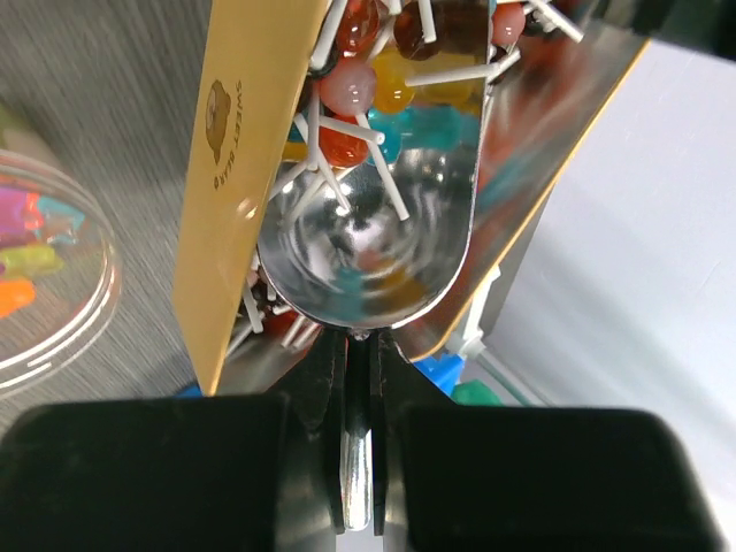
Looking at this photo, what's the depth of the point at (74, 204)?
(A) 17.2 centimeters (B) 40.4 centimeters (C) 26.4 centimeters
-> (A)
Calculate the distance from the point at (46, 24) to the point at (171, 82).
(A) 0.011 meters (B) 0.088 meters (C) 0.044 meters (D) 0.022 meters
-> (C)
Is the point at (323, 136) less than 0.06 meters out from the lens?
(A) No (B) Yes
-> (A)
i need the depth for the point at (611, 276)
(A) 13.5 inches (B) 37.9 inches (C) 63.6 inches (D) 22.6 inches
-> (D)
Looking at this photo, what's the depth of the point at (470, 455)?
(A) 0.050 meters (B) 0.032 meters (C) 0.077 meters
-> (B)
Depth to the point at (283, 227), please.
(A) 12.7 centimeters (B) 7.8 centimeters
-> (A)
